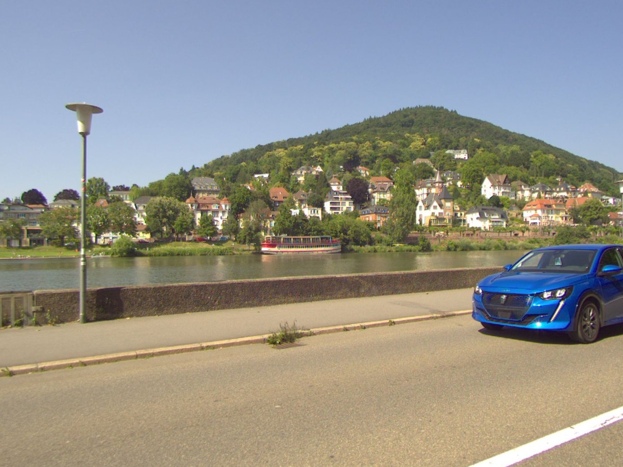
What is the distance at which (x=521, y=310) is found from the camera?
8.33m

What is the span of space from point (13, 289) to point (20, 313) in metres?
0.45

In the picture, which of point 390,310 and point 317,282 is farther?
point 317,282

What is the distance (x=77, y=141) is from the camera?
792 centimetres

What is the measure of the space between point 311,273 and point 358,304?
183 cm

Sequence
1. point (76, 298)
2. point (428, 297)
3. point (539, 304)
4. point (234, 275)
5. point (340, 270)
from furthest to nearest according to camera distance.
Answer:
point (340, 270), point (428, 297), point (234, 275), point (76, 298), point (539, 304)

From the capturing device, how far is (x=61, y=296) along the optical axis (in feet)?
26.0

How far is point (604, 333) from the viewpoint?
264 inches

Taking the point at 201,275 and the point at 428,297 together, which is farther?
the point at 428,297

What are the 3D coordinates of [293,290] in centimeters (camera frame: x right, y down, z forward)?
(-45, 134, 1075)

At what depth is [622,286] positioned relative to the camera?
749 centimetres

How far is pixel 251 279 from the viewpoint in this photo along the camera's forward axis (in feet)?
33.0

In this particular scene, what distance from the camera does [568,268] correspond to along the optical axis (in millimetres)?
7443

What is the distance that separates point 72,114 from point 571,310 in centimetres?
920

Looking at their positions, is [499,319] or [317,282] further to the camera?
[317,282]

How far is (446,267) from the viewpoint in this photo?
13848 mm

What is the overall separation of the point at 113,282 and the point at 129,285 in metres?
0.32

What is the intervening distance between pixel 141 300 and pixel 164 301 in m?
0.47

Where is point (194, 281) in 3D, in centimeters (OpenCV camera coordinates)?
(-253, 100, 939)

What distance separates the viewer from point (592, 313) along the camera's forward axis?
7.03m

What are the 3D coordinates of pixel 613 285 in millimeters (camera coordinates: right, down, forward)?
(5006, 839, 7557)

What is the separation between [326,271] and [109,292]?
17.1 ft

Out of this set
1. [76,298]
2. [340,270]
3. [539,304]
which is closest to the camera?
[539,304]
